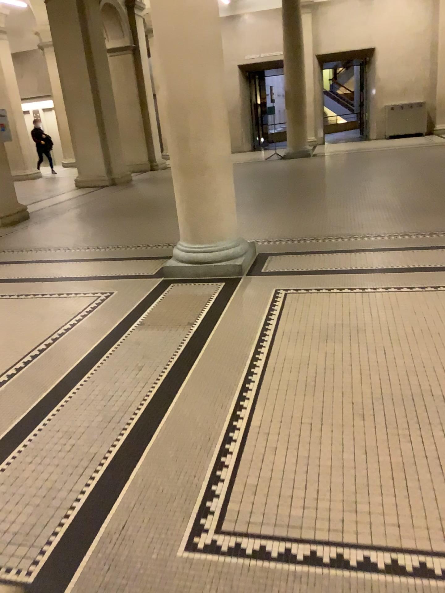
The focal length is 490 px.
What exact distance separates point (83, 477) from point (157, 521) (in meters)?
0.42

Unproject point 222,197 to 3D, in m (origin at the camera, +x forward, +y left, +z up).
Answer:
(4.18, -0.01, 0.79)

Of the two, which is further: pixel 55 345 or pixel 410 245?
pixel 410 245

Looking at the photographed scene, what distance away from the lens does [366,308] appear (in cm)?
327

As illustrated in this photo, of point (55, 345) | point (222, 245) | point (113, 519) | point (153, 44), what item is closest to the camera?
point (113, 519)

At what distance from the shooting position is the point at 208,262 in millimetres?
4320

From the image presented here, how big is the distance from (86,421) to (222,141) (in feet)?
8.43

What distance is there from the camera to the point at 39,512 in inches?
70.9

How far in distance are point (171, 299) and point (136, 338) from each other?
0.66 metres

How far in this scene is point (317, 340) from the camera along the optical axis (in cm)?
289

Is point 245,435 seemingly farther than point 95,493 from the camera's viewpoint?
Yes

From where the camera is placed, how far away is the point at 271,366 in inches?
105

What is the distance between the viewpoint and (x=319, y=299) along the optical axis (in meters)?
3.50

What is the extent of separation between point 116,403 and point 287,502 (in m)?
1.08

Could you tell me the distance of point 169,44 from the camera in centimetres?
380

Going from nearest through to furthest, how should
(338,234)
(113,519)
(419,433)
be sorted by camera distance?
(113,519)
(419,433)
(338,234)

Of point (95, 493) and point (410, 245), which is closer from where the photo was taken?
point (95, 493)

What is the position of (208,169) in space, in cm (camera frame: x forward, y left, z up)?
(402, 11, 99)

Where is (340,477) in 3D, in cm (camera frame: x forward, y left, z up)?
(182, -44, -69)

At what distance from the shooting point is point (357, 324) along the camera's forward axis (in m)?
3.05

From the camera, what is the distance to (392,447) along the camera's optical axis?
6.41 ft

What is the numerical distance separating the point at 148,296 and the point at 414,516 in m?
2.64

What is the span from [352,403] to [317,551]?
85cm
